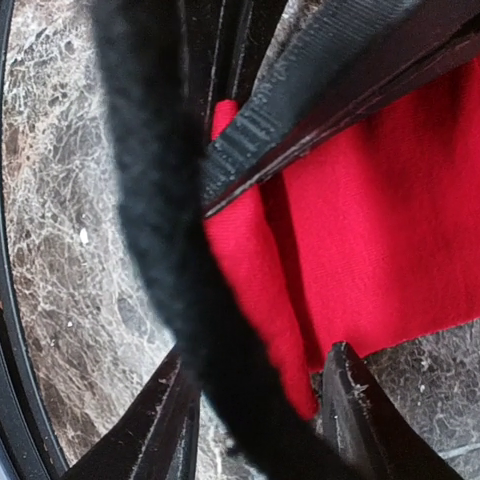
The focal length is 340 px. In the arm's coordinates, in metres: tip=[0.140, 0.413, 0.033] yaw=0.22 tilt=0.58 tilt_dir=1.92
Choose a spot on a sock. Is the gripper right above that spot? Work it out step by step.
Sock: pixel (418, 200)
Going straight down, the gripper lands at: (266, 348)
Error right in the picture ≈ 0.043 m
Error up in the picture ≈ 0.042 m
Picture right, in the arm's axes = (cos(yaw), sin(yaw)) = (cos(0.22), sin(0.22)) = (0.976, 0.218)
Picture up, in the arm's axes = (-sin(yaw), cos(yaw)) = (-0.218, 0.976)
Move = error right × picture right + error up × picture up = 0.043 × (0.976, 0.218) + 0.042 × (-0.218, 0.976) = (0.033, 0.050) m
Goal = tip + move = (0.140, 0.413) + (0.033, 0.050) = (0.173, 0.463) m
Distance to move = √(0.033² + 0.050²) = 0.060 m
Lined up (within 0.02 m)? 0.060 ≥ 0.02, so no
